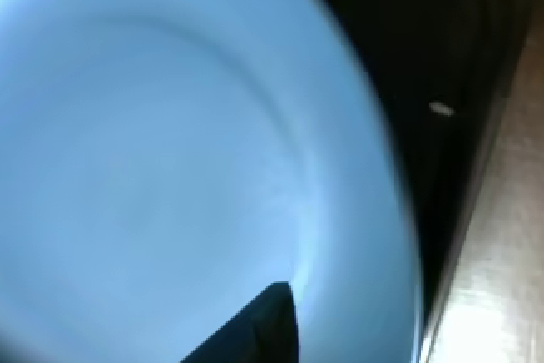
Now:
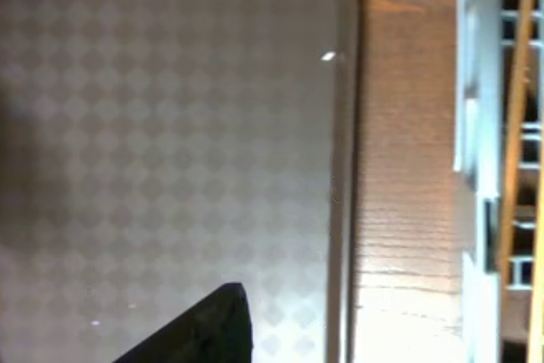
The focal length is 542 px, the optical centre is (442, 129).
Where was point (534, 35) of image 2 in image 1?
out of view
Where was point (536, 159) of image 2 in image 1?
out of view
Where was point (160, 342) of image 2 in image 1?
on the gripper
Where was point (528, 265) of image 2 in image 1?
out of view
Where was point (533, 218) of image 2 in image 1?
out of view
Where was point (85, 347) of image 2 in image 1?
out of view
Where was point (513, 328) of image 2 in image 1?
out of view
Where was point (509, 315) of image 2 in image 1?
out of view
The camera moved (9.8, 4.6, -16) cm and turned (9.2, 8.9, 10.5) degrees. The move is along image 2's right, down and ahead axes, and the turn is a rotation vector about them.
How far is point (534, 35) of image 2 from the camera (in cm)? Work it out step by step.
In image 1: out of view, so can't triangulate
Depth ≈ 29.6 cm
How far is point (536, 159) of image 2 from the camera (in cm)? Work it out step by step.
In image 1: out of view, so can't triangulate
Depth ≈ 29.7 cm
